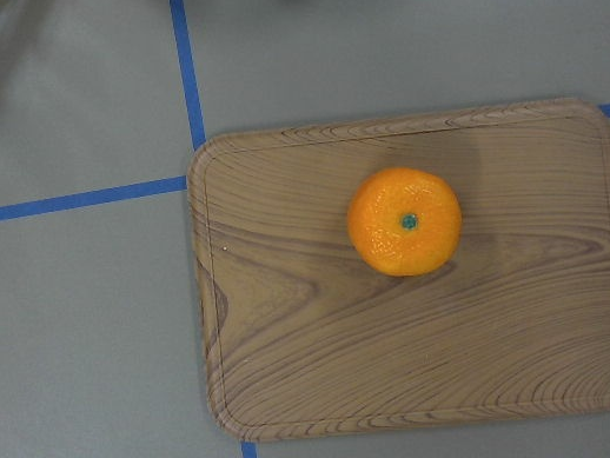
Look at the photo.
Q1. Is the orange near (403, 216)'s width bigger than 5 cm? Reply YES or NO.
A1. YES

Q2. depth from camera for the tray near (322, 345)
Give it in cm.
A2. 37.1 cm

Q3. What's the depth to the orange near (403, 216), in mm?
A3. 329 mm

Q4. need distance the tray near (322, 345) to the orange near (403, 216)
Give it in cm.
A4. 11.0 cm

